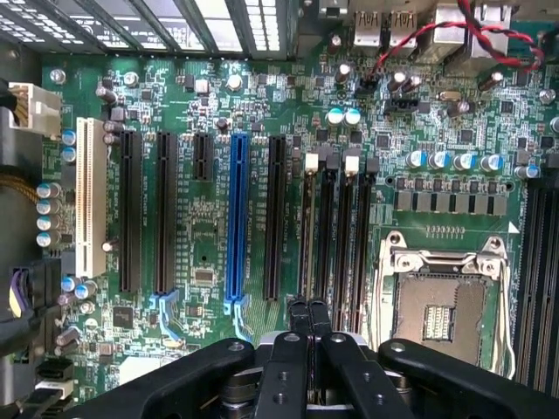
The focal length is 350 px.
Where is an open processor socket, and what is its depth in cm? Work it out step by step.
Pixel: (438, 317)
Endpoints: (371, 299), (508, 306)
Size in the image = √((508 - 371)² + (306 - 299)²) = 137 px
Physical size ≈ 7.7 cm
Depth = focal length · physical size / size in the image = 350 · 7.7 / 137 = 19.7 cm
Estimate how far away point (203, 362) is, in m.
0.094
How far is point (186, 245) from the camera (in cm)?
19.6
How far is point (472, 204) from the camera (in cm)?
18.5
